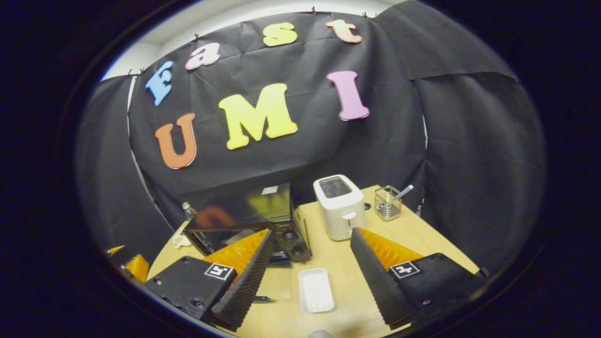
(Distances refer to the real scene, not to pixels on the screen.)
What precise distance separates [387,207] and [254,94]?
0.794 m

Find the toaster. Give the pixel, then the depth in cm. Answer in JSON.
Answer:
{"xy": [339, 205], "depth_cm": 40.5}

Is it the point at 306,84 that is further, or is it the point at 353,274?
the point at 306,84

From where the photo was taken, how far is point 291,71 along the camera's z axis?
0.661m

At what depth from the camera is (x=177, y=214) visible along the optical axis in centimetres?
75.4

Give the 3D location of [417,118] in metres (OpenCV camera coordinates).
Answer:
(0.704, -0.353, 0.714)

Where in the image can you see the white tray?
[315,290]

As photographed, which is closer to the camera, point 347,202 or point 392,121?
point 347,202

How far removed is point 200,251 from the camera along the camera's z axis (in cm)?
34.5

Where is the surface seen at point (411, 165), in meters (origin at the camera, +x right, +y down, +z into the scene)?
(0.678, -0.026, 0.798)

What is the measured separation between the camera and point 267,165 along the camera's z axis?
29.43 inches

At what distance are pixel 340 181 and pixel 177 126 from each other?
2.930ft

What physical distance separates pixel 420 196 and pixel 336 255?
90.2 cm

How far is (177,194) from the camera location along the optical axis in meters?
0.736

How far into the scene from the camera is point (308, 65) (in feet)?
2.138

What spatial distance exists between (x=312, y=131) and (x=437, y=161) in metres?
0.781

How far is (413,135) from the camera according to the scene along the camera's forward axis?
74.6 cm

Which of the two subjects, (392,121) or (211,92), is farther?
(392,121)

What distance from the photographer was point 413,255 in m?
0.069
